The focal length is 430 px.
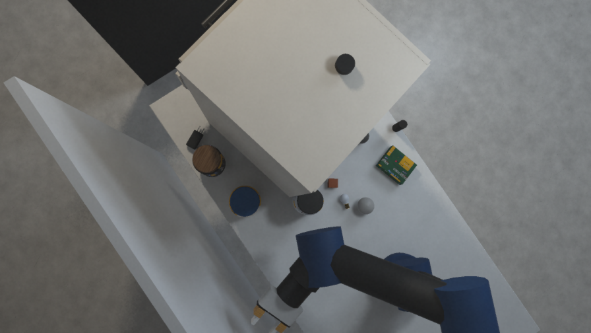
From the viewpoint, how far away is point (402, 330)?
1210 millimetres

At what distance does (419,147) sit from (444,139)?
0.399ft

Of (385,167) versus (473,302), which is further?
(385,167)

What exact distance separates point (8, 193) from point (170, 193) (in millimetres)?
855

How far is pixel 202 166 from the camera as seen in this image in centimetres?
106.4

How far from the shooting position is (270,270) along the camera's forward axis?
3.912ft

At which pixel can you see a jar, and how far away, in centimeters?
[309, 203], 109.2 centimeters

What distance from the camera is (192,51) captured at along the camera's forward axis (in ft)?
2.422

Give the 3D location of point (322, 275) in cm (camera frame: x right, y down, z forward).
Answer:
(5.7, 22.6, 90.4)

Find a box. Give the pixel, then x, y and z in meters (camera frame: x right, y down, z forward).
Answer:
[396, 165], at (0.284, -0.003, 1.220)

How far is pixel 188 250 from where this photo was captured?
111.4cm

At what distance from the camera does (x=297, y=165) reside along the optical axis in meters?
0.725

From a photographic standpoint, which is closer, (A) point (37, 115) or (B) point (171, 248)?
(A) point (37, 115)

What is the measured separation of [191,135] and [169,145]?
718mm

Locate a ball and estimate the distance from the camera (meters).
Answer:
[365,205], 1.183 meters

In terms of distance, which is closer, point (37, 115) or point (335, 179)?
point (37, 115)

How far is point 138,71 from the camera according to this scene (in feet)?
5.544

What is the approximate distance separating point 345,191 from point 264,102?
1.855 feet

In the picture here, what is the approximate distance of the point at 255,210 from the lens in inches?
43.51

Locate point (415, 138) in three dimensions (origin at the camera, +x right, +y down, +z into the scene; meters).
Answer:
(0.539, -0.126, 1.955)
